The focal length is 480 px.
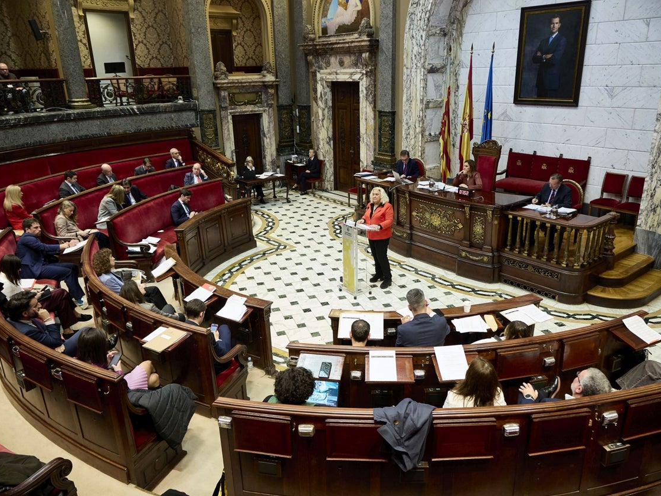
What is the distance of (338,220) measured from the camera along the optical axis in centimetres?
1020

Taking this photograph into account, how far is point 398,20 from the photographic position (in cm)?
972

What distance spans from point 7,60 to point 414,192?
32.0ft

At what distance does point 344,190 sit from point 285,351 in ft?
24.8

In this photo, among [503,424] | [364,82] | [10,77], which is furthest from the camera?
[364,82]

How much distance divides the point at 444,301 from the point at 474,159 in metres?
4.35

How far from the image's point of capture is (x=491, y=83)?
9.23 meters

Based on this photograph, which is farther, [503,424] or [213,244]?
[213,244]

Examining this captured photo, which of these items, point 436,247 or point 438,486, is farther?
point 436,247

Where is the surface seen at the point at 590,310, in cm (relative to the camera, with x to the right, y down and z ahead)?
(336, 81, 625)

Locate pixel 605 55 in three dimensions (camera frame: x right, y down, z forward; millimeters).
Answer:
(4597, -3209, 8074)

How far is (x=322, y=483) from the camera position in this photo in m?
2.89

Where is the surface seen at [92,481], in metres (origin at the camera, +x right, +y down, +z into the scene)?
(-1.70, 1.67, 3.39)

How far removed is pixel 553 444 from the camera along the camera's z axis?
2810mm

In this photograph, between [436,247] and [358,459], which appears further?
[436,247]

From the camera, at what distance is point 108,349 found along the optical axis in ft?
12.5

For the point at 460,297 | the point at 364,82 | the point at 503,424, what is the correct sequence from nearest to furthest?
the point at 503,424 → the point at 460,297 → the point at 364,82

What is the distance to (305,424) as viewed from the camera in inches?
108

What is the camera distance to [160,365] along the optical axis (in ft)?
14.1

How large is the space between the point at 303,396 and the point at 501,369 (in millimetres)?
1594

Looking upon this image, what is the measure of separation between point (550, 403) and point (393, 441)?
3.09 ft

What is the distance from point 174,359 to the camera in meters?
4.12

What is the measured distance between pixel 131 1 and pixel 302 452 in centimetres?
1264
